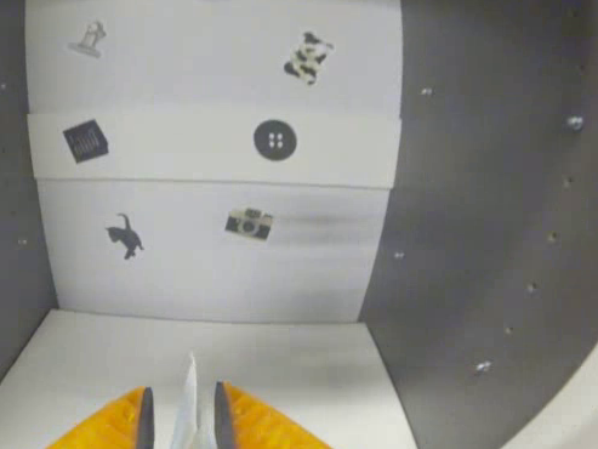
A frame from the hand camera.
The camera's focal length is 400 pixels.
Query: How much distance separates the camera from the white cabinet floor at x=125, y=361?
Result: About 29.1cm.
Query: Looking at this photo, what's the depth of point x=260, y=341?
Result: About 34.4cm.
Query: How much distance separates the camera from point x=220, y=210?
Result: About 35.1cm.
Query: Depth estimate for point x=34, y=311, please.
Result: About 30.2cm.
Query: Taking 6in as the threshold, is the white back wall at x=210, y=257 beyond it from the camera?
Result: Yes.
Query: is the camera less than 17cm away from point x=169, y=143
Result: No.
